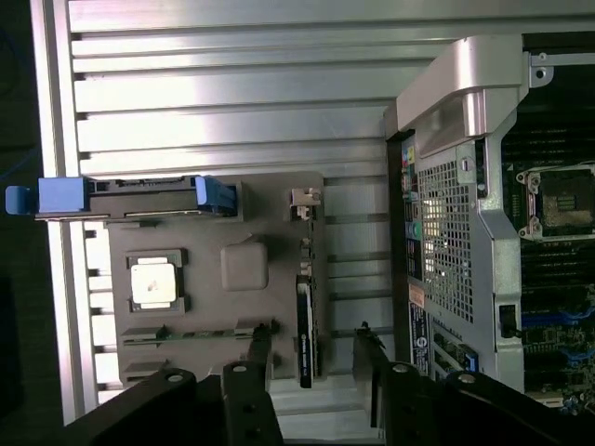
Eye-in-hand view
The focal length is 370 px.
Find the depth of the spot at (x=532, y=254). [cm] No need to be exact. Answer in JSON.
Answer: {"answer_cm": 37}
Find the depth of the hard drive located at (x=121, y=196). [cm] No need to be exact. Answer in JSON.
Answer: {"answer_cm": 22}
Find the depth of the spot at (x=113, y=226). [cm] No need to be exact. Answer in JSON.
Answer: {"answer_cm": 34}
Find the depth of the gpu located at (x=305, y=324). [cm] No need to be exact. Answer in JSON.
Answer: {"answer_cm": 30}
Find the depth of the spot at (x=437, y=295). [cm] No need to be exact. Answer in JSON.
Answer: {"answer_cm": 30}
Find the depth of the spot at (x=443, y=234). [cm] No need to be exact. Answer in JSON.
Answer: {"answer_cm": 28}
